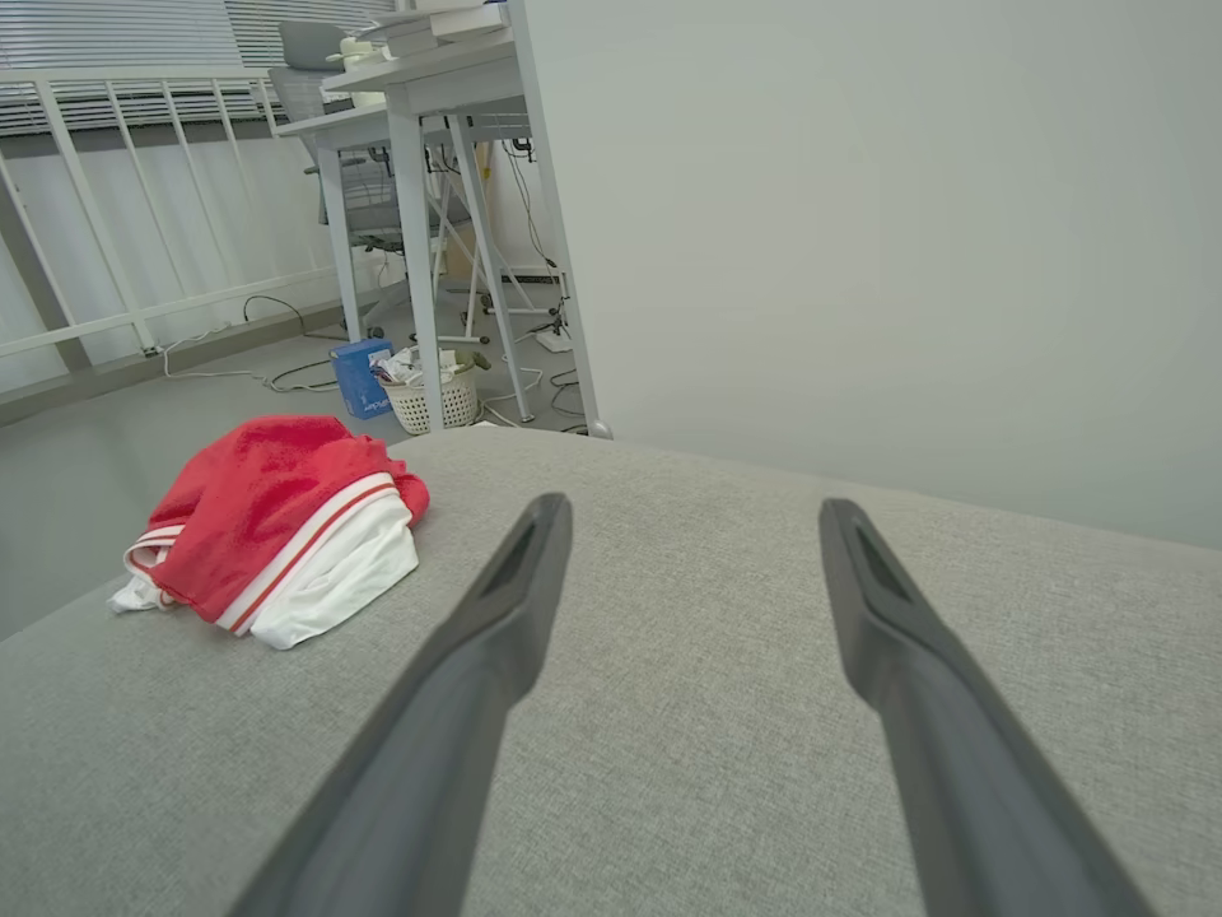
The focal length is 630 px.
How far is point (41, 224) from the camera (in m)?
2.102
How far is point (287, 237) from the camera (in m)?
2.836
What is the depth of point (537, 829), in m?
0.231
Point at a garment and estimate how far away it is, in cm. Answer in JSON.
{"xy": [273, 540], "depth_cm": 36.9}
